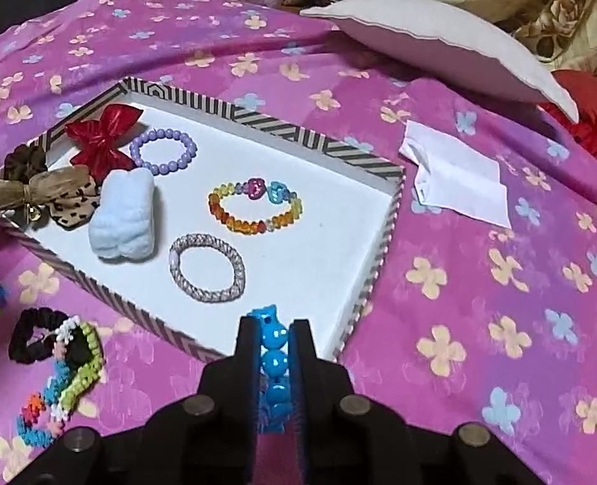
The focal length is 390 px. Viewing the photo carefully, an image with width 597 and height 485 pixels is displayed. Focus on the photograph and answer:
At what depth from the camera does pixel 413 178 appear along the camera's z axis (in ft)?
1.295

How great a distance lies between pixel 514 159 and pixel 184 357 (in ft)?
1.566

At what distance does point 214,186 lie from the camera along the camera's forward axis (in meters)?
0.341

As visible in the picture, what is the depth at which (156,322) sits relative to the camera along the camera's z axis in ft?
0.720

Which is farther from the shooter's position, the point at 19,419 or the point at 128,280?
the point at 128,280

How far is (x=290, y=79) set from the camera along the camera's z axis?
493 millimetres

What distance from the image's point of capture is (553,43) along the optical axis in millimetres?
720

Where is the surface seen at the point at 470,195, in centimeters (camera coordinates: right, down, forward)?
(18.6, -4.9, 38.4)

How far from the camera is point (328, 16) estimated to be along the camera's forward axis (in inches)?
18.67

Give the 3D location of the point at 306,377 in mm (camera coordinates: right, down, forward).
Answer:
(2, 34, 93)

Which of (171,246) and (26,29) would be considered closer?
(171,246)

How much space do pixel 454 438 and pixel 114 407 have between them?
0.215m

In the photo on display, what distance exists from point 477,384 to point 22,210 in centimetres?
40.7

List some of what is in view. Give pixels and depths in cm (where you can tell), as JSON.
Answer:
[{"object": "purple bracelet", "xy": [162, 151]}, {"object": "white paper", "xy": [459, 176], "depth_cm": 39.4}, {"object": "rainbow bracelet", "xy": [254, 205]}, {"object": "black scrunchie", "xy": [35, 335], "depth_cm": 22.7}, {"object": "red bow", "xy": [102, 139], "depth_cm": 33.6}, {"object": "striped tray", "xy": [366, 284], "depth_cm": 26.6}]

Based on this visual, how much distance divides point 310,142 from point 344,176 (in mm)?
47

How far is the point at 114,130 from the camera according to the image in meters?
0.347

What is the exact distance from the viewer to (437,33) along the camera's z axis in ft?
1.503

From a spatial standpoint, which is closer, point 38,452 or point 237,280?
point 38,452
